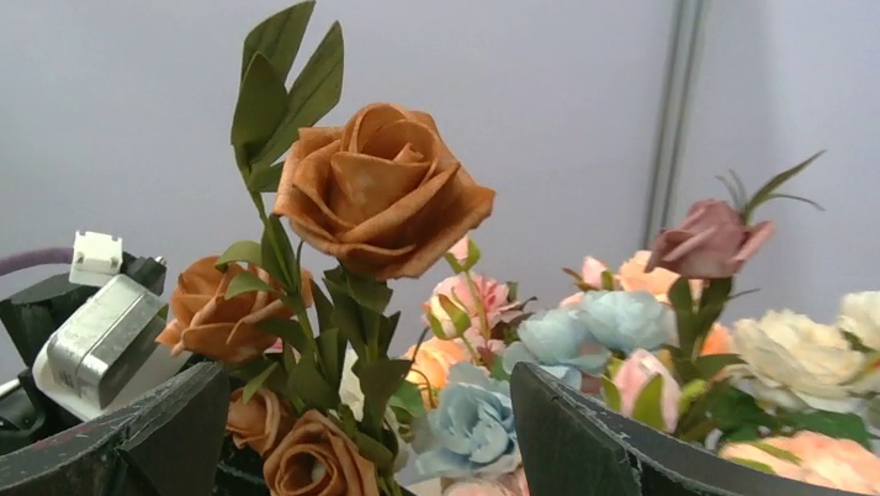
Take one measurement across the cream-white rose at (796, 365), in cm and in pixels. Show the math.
Actual span: about 5.6 cm
Opposite edges: (794, 409), (799, 315)
Apparent span = sqrt((799 - 794)^2 + (409 - 315)^2) = 94 px
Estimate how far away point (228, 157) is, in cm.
61.3
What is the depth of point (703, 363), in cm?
28.9
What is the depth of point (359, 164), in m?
0.117
